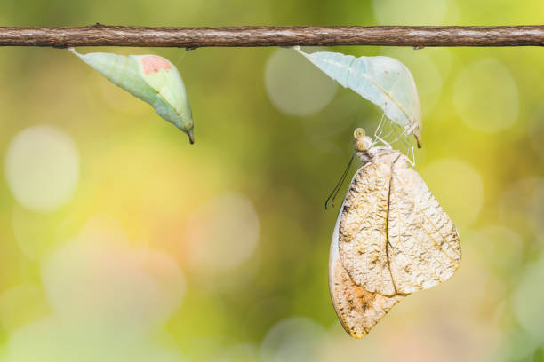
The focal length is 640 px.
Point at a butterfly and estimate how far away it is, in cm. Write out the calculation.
Position in the image: (386, 239)
Opposite edges: (363, 336), (400, 152)
Apparent size = sqrt((400 - 363)**2 + (336 - 152)**2) = 188 px
Real size ~ 4.7 cm
Depth = focal length * real size / apparent size = 640 * 4.7 / 188 = 16.0 cm
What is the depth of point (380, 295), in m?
0.159
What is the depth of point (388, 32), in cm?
13.2
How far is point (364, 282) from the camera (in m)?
0.159
